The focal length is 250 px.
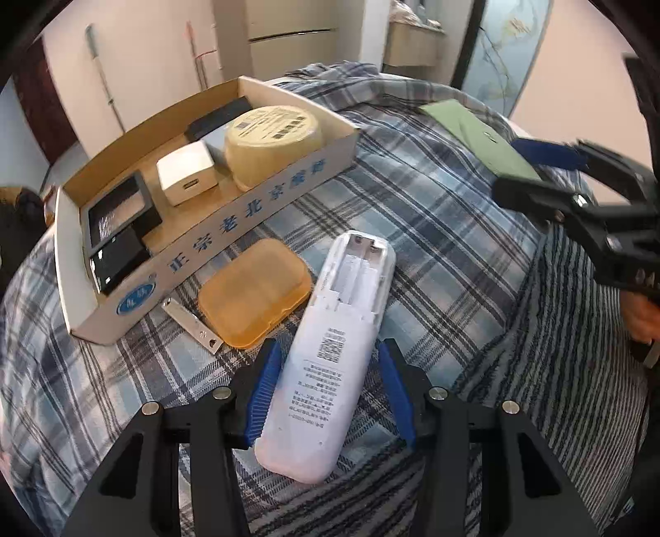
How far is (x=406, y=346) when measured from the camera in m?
0.13

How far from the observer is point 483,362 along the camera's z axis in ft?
0.39

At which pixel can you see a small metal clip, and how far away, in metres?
(189, 324), 0.128 metres

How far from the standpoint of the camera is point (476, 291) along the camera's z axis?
0.490 feet

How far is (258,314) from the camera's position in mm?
121

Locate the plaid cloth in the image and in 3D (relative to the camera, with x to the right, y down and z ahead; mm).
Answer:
(433, 248), at (72, -21, 164)

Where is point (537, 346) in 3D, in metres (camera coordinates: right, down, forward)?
(0.124, 0.041, 0.110)

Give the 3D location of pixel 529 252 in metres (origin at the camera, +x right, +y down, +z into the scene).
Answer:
(0.171, -0.023, 0.168)

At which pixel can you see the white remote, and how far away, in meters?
[330, 347], 0.114 meters

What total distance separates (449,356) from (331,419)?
2.99 inches

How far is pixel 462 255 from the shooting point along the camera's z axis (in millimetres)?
162

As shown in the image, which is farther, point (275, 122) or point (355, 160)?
point (355, 160)

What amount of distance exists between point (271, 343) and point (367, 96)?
11.24 inches

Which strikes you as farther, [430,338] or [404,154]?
[404,154]

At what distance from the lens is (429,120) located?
255 millimetres

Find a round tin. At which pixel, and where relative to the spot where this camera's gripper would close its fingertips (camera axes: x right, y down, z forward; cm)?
[272,143], offset (-3.5, -11.8, 0.6)

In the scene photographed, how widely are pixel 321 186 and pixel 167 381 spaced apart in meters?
0.17

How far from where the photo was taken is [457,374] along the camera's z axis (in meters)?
0.12

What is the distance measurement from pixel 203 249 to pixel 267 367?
84mm

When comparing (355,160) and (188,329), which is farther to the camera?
(355,160)

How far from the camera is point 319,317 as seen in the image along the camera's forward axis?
0.400 feet
